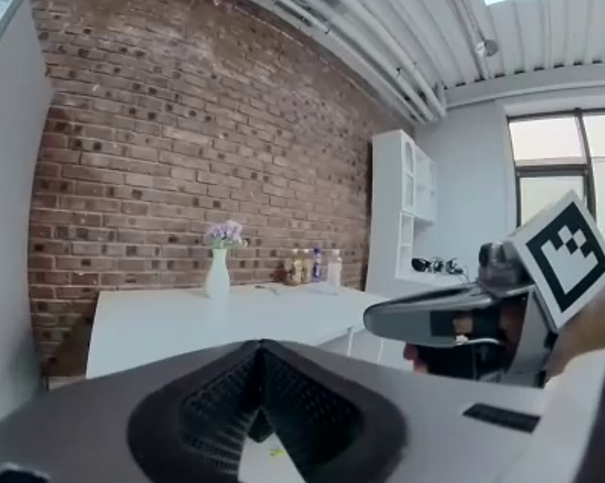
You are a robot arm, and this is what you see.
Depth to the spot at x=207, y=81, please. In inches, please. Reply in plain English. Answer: The spot at x=207, y=81 lies at roughly 36.5in from the camera.
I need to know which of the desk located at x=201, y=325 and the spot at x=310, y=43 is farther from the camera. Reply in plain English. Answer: Between the spot at x=310, y=43 and the desk located at x=201, y=325, the one that lies farther from the camera is the spot at x=310, y=43.
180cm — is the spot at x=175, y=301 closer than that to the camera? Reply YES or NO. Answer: YES
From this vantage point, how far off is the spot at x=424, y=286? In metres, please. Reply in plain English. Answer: Looking through the camera, the spot at x=424, y=286 is about 1.571m away.
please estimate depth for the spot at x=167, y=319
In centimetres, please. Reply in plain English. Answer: Along the camera's viewing axis, the spot at x=167, y=319 is 60.8cm out.
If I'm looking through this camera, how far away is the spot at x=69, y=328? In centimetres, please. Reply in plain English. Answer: The z-distance from the camera to the spot at x=69, y=328 is 59.7cm.
